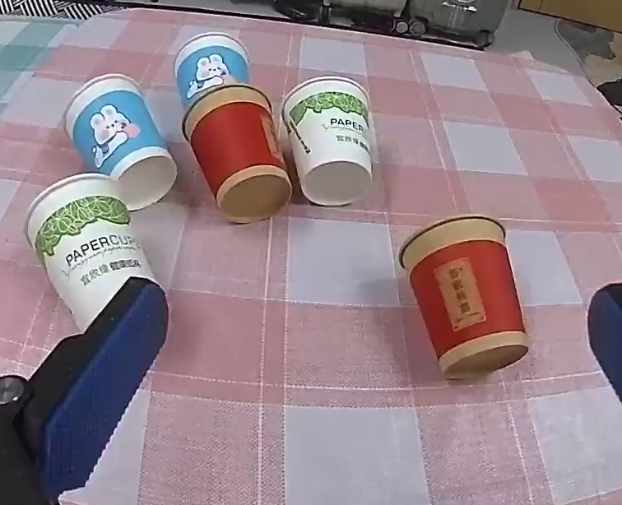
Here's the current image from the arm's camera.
1. Need to know the nearer one: the pink checked worktop at 391,484 or the surface at 350,104.
The pink checked worktop at 391,484.
2. Does the surface at 619,345 appear closer to the camera than the surface at 108,211 in this picture?
Yes.
3. How far away from the viewer does the surface at 74,389 sit in cm?
About 7.9cm.
4. How far does the camera sit from the red cup at 466,297 in cm?
About 29.3cm.
